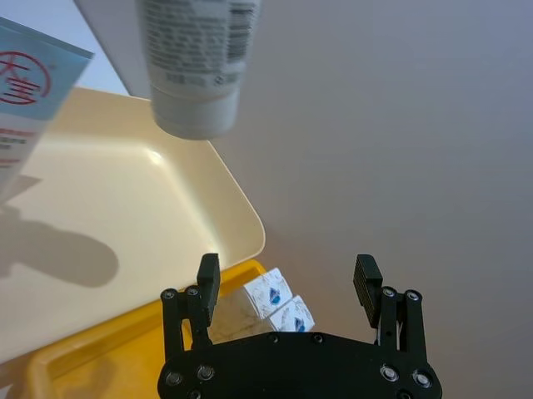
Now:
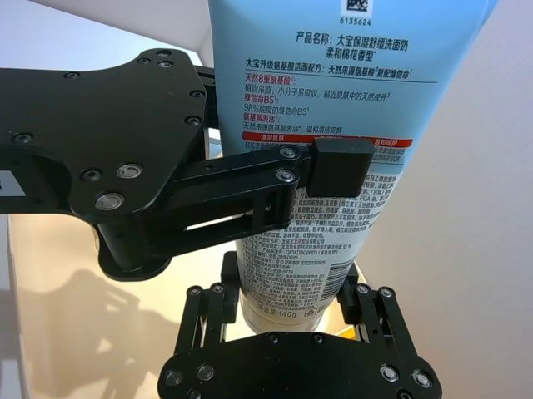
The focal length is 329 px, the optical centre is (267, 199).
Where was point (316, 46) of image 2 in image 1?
out of view
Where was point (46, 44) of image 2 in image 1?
out of view
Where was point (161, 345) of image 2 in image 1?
[35, 294]
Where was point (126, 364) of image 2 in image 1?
out of view
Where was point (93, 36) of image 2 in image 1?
out of view
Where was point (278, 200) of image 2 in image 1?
moved
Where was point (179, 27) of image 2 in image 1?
out of view
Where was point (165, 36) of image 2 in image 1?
out of view
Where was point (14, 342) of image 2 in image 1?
out of view
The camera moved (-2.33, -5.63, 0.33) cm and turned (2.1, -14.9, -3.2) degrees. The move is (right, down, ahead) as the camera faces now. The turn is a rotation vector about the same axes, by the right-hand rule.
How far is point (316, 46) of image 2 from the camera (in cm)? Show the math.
In image 1: out of view, so can't triangulate
Depth ~ 7.3 cm
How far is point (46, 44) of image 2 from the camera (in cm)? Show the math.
In image 1: out of view, so can't triangulate
Depth ~ 52.3 cm
